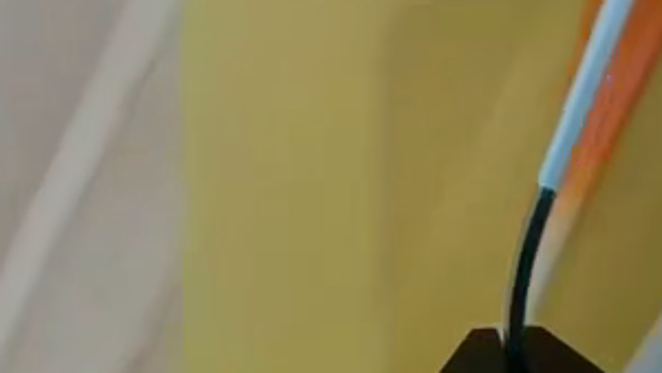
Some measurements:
From this vantage point, how far off is the spot at (246, 71)? (Unit: millimeters) Return JSON. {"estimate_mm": 178}
Where along the depth axis is the spot at (554, 230), counting from the camera? (Unit: millimeters) Return JSON. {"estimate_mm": 150}
Find the depth of the spot at (554, 349). (Unit: millimeters) Return JSON. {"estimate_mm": 93}
Is the spot at (594, 129) at less than 300 mm from the camera? Return JSON. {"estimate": true}
From the viewpoint of this shot, is the spot at (612, 250) under 80 mm away? Return JSON. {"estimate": false}
Estimate the camera's range to the spot at (440, 237). (Unit: millimeters) Return JSON. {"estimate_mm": 159}
Estimate the distance between the camera and the spot at (566, 305). (Unit: millimeters) Return JSON. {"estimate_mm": 149}
